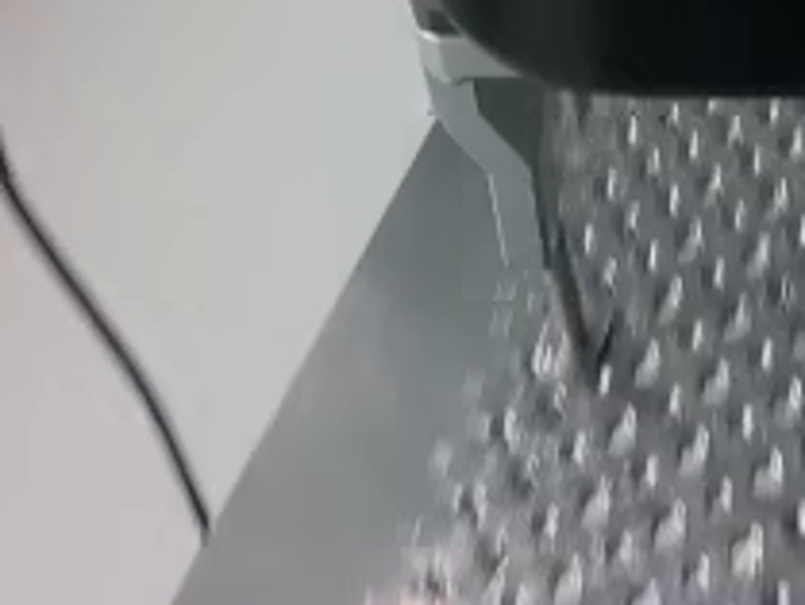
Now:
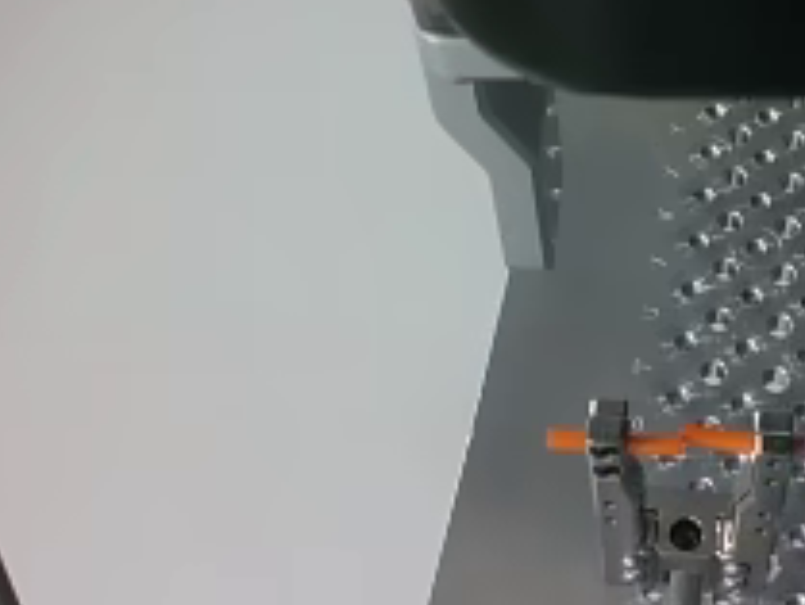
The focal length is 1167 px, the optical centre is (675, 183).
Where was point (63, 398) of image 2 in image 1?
[112, 33]
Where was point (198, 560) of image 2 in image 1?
[192, 169]
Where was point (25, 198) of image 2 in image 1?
out of view
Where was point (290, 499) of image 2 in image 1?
[282, 132]
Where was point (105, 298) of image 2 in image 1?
out of view
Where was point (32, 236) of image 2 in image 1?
out of view
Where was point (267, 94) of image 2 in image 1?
out of view
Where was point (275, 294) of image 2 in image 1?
out of view
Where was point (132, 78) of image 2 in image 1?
out of view
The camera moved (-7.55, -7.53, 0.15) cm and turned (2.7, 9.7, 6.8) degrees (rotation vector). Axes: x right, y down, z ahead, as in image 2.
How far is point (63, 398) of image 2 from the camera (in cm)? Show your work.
Same point in image 1: (112, 33)
Lens distortion: small
Without the rotation = (112, 33) rotated by (-2.7, -9.7, -6.8) degrees = (-165, 163)
Disparity in y = 163 - 398 = -235 px
Pixels from centre = 163 - 183 = -20 px
Depth = (focal length * move down - pixels from centre * move ahead) / disparity = (1167 * (-7.53) - (-20) * 0.15) / (-235) = (-8787.51 - (-3)) / (-235) = -8784.51 / (-235) = 37.4 cm
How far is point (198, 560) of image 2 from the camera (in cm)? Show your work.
Same point in image 1: (192, 169)
Lens distortion: small
Without the rotation = (192, 169) rotated by (-2.7, -9.7, -6.8) degrees = (-55, 300)
Disparity in y = 300 - 560 = -260 px
Pixels from centre = 300 - 183 = 117 px
Depth = (focal length * move down - pixels from centre * move ahead) / disparity = (1167 * (-7.53) - 117 * 0.15) / (-260) = (-8787.51 - 17.55) / (-260) = -8805.06 / (-260) = 33.9 cm
